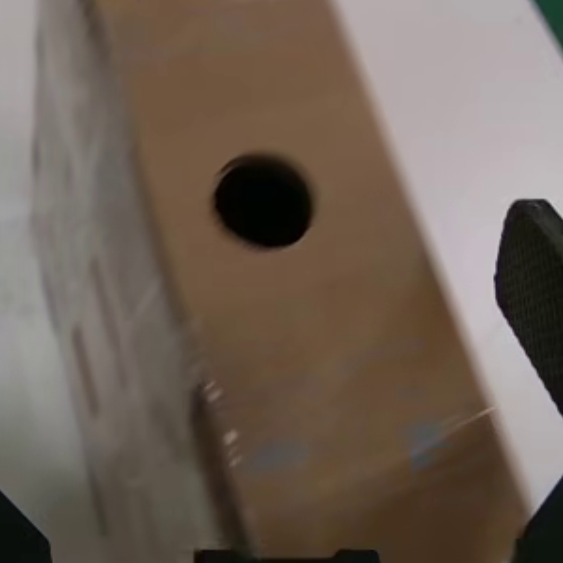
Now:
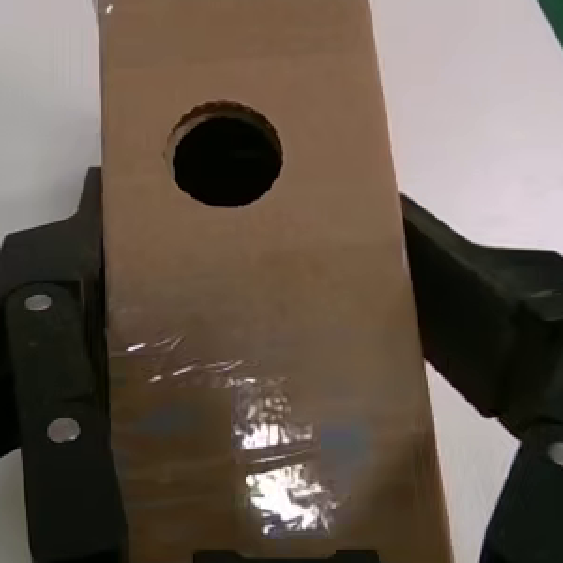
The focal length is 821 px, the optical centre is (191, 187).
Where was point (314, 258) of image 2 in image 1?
[359, 289]
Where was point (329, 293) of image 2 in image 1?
[374, 324]
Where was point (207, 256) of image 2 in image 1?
[257, 289]
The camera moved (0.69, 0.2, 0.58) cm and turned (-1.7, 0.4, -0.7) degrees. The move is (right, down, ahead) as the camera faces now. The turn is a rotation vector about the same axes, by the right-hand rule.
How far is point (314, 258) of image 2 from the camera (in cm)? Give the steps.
Same point in image 1: (359, 289)
Lens distortion: small
Without the rotation = (359, 289) rotated by (1.7, -0.4, 0.7) degrees = (351, 266)
Parallax in x = 351 − 314 = 37 px
Pixels from centre = 351 − 191 = 160 px
Depth = (focal length × move right − pixels from centre × move ahead) / parallax = (821 × 0.69 − 160 × 0.58) / 37 = (566.49 − 92.8) / 37 = 473.69 / 37 = 12.8 cm
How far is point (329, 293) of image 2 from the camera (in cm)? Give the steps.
Same point in image 1: (374, 324)
Lens distortion: small
Without the rotation = (374, 324) rotated by (1.7, -0.4, 0.7) degrees = (366, 301)
Parallax in x = 366 − 329 = 37 px
Pixels from centre = 366 − 191 = 175 px
Depth = (focal length × move right − pixels from centre × move ahead) / parallax = (821 × 0.69 − 175 × 0.58) / 37 = (566.49 − 101.5) / 37 = 464.99 / 37 = 12.6 cm
